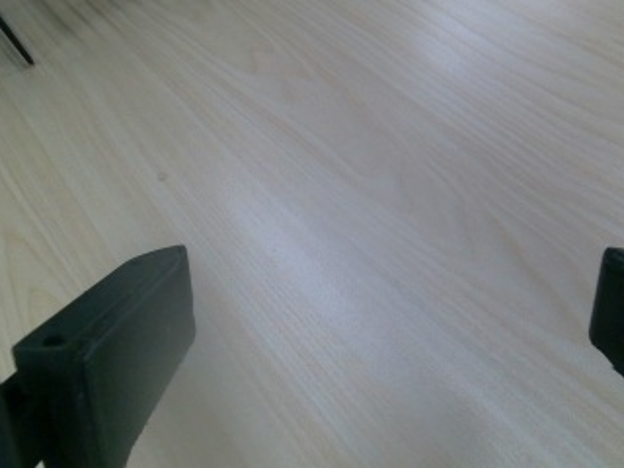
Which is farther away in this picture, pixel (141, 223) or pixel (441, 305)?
Pixel (141, 223)
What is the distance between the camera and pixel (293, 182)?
22.8 centimetres
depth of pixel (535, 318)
17.2 centimetres
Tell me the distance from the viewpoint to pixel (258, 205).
22.3 centimetres
